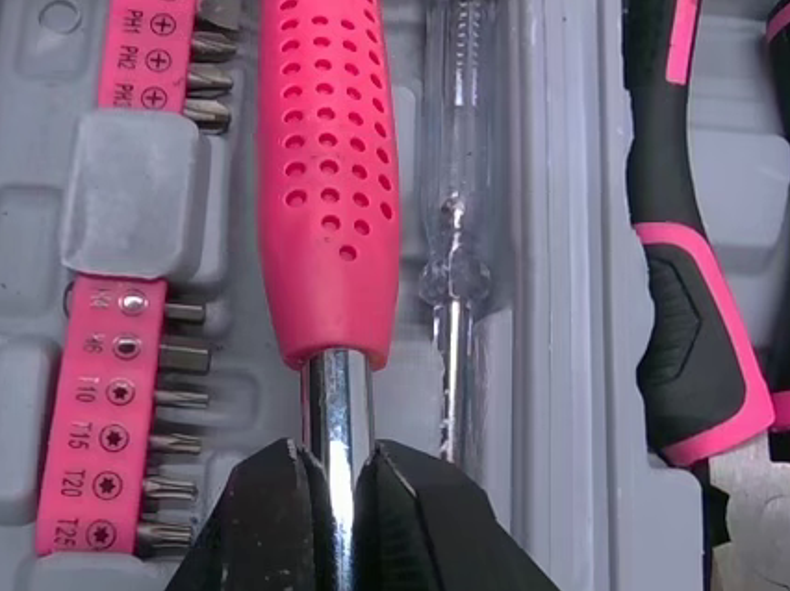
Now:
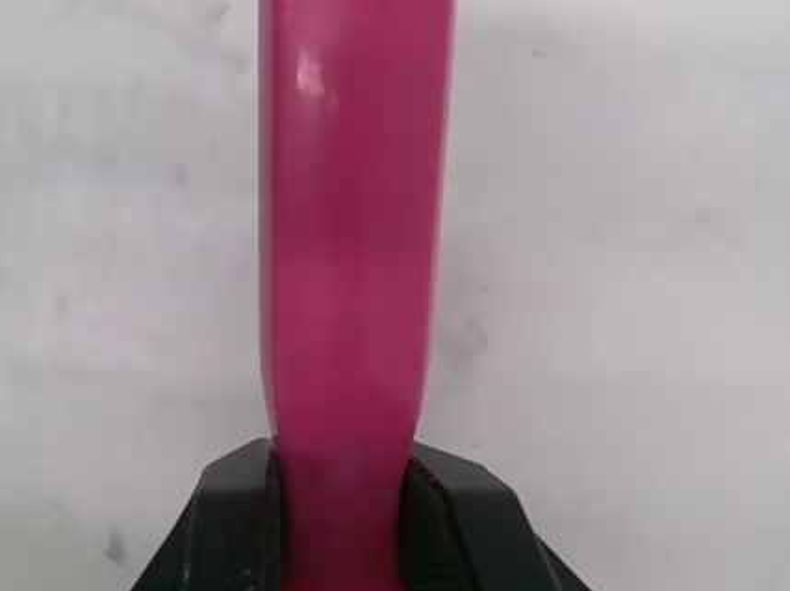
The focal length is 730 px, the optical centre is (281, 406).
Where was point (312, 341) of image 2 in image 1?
moved
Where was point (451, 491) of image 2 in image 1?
on the gripper
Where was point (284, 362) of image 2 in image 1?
moved
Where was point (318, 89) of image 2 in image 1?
moved
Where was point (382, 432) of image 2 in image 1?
moved
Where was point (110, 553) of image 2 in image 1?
out of view
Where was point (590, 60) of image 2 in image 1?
out of view
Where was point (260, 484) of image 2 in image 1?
on the gripper
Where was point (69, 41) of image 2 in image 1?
out of view
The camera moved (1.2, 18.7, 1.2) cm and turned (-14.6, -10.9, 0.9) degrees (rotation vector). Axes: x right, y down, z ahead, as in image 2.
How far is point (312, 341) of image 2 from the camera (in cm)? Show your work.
Match in image 1: it moved, so can't triangulate
Estimated depth ≈ 8.2 cm
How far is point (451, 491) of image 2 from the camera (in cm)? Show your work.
Match in image 1: it moves with the camera, so can't triangulate
Estimated depth ≈ 7.6 cm
